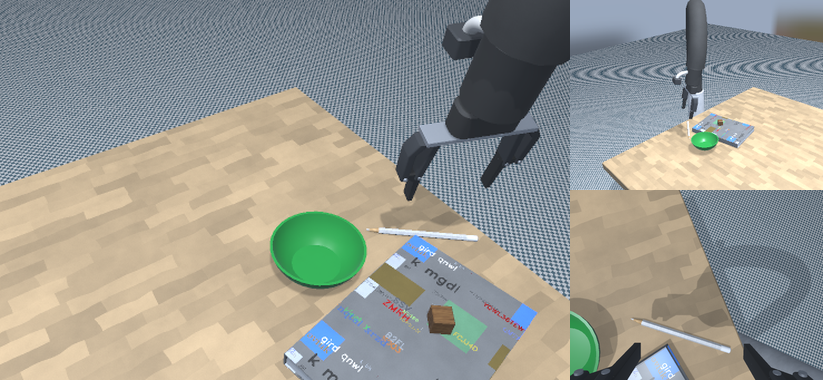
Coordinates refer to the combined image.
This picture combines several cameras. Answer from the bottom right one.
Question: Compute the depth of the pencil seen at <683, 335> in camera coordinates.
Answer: 21.0 centimetres

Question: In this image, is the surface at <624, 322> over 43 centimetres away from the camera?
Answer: no

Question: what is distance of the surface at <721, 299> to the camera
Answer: 22.6 centimetres

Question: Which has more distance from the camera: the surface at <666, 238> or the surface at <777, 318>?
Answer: the surface at <777, 318>

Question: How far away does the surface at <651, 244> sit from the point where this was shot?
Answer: 23.0 centimetres

